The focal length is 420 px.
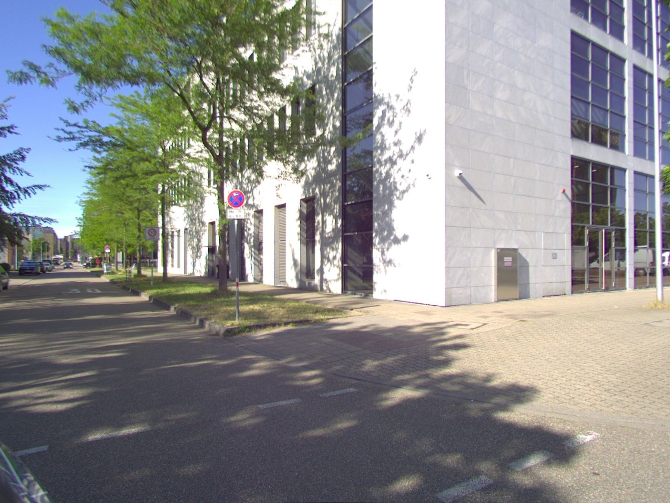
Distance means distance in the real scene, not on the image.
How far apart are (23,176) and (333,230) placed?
22542 millimetres

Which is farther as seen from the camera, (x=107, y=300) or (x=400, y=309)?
(x=107, y=300)

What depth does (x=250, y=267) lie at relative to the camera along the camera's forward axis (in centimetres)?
2536

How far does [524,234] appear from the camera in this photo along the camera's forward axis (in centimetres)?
1426

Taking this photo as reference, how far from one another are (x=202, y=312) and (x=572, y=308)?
10.1m

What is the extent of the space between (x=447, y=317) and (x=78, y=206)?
52.3 m

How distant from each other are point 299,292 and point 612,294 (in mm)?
12792

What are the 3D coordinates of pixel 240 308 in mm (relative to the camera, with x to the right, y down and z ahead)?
(-2805, 1639, 12349)

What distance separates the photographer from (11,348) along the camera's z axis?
295 inches

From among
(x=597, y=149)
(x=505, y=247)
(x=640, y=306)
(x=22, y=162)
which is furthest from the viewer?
(x=22, y=162)

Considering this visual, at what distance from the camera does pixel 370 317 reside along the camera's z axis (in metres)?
10.5

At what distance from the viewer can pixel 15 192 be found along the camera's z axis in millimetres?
26492

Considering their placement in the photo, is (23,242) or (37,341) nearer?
(37,341)

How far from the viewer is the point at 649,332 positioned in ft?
24.6

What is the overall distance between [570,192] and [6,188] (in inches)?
1178

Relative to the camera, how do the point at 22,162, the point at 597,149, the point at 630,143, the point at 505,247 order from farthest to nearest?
1. the point at 22,162
2. the point at 630,143
3. the point at 597,149
4. the point at 505,247

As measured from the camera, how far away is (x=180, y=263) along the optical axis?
41.5m

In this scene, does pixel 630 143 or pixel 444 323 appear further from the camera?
pixel 630 143

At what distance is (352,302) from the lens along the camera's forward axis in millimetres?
14024

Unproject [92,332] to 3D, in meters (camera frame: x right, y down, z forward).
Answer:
(-5.43, 1.75, 9.37)

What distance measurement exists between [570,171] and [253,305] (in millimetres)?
12698

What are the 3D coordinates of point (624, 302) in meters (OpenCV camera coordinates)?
(9.28, 1.56, 13.34)

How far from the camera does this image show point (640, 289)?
18.9 meters
